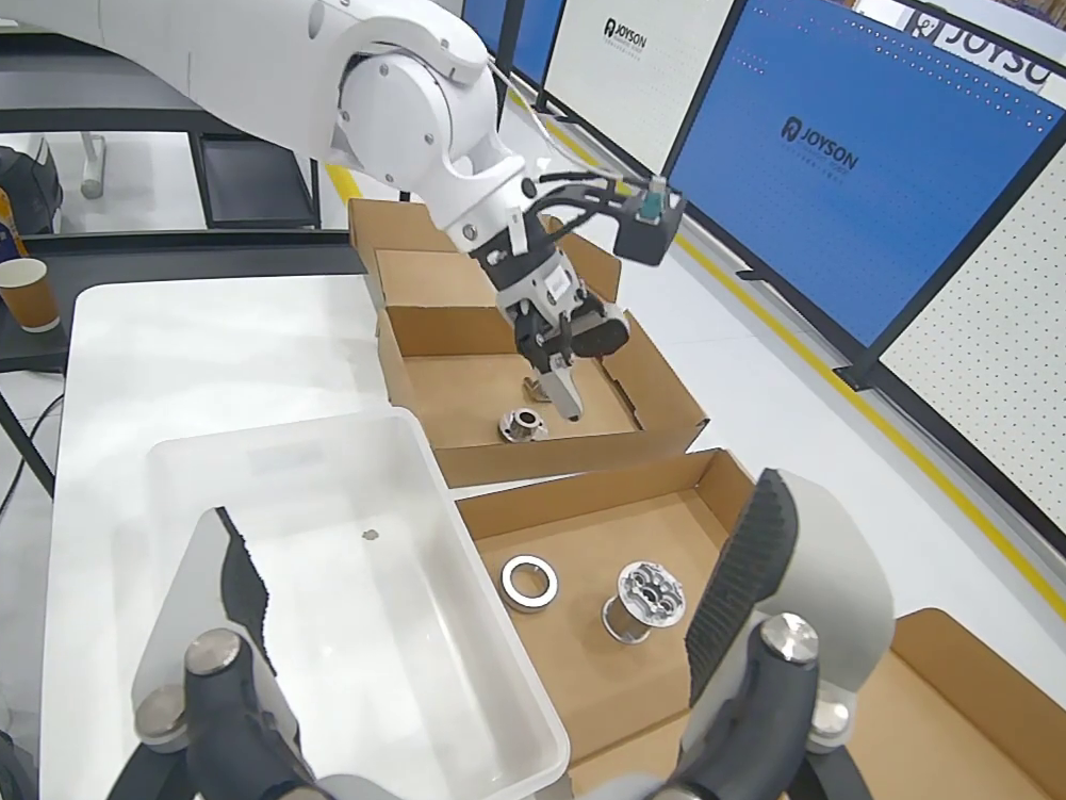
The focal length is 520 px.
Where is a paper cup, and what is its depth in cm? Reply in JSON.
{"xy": [20, 280], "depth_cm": 58.2}
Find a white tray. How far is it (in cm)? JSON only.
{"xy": [408, 679], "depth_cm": 36.7}
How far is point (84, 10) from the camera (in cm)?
26.1
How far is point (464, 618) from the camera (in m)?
0.376
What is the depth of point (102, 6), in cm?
26.0
